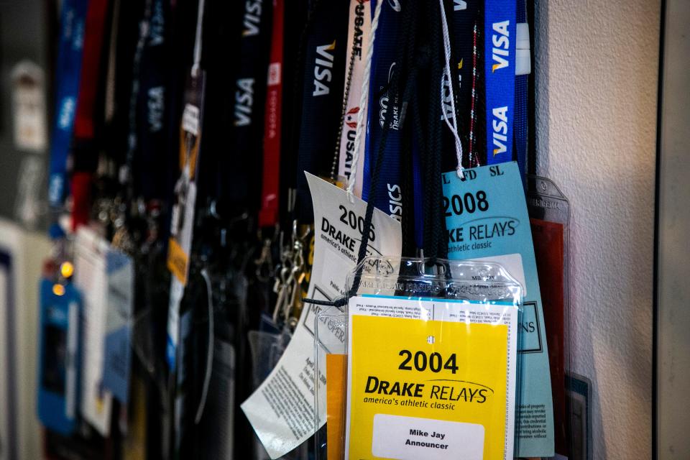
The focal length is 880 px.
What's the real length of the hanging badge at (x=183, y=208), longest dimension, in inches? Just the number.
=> 8.7
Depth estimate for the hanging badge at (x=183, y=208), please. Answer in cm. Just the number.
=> 65.0
